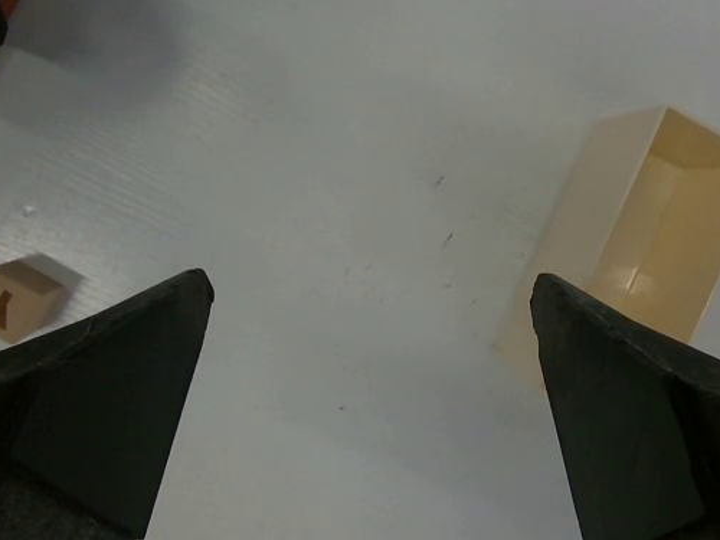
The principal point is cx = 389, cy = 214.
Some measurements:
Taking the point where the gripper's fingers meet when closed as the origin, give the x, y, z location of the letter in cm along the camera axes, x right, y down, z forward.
[-19.0, 2.5, 13.7]
